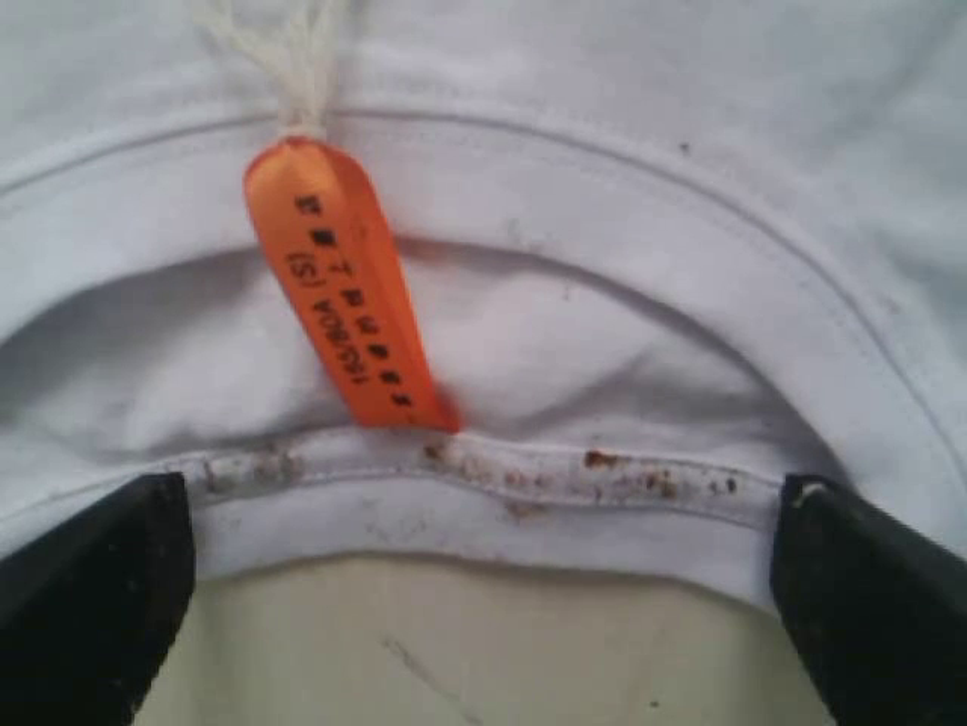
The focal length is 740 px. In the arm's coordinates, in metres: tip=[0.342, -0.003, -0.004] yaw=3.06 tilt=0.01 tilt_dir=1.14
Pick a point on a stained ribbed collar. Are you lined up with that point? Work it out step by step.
Stained ribbed collar: pixel (499, 484)
Spot straight below the gripper: (490, 491)
Error right in the picture: about 0.002 m
Error up in the picture: about 0.001 m
Picture right, in the arm's axes = (cos(yaw), sin(yaw)) = (cos(3.06), sin(3.06)) = (-0.997, 0.082)
Picture up, in the arm's axes = (-sin(yaw), cos(yaw)) = (-0.082, -0.997)
Move = error right * picture right + error up * picture up = 0.002 * (-0.997, 0.082) + 0.001 * (-0.082, -0.997) = (-0.002, -0.001) m
New position = tip + move = (0.342, -0.003) + (-0.002, -0.001) = (0.340, -0.004) m
Distance to move = sqrt((-0.002)^2 + (-0.001)^2) = 0.002 m
Lined up (within 0.02 m)? 0.002 < 0.02, so yes
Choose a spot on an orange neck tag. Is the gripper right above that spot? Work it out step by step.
Orange neck tag: pixel (340, 289)
Spot straight below the gripper: (490, 491)
Error right in the picture: about -0.021 m
Error up in the picture: about 0.039 m
Picture right, in the arm's axes = (cos(yaw), sin(yaw)) = (cos(3.06), sin(3.06)) = (-0.997, 0.082)
Picture up, in the arm's axes = (-sin(yaw), cos(yaw)) = (-0.082, -0.997)
Move = error right * picture right + error up * picture up = -0.021 * (-0.997, 0.082) + 0.039 * (-0.082, -0.997) = (0.018, -0.041) m
New position = tip + move = (0.342, -0.003) + (0.018, -0.041) = (0.360, -0.044) m
Distance to move = sqrt(0.018^2 + (-0.041)^2) = 0.045 m
Lined up (within 0.02 m)? 0.045 >= 0.02, so no
